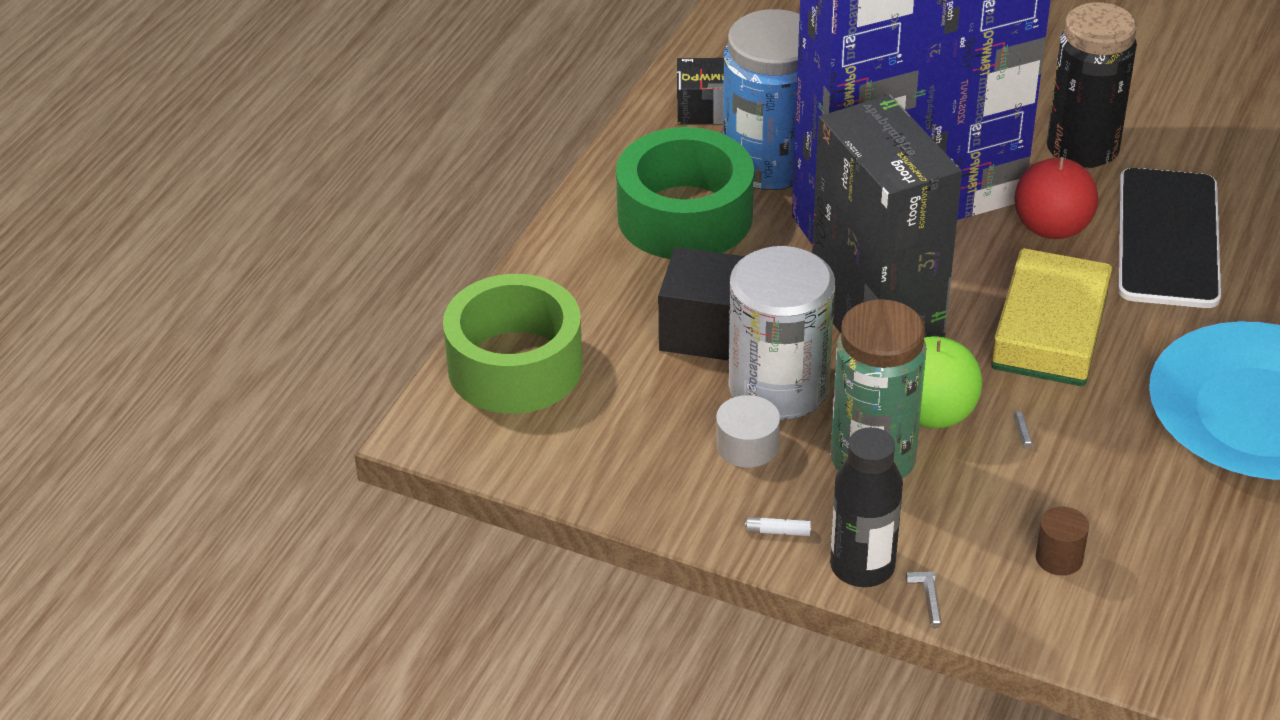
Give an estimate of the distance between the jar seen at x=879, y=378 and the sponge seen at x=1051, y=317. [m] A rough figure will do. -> 0.2 m
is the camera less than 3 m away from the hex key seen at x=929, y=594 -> yes
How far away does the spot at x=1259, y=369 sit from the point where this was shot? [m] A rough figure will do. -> 1.7 m
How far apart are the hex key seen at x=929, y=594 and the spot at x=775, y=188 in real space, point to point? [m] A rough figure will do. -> 0.4 m
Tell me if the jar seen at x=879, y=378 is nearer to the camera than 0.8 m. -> no
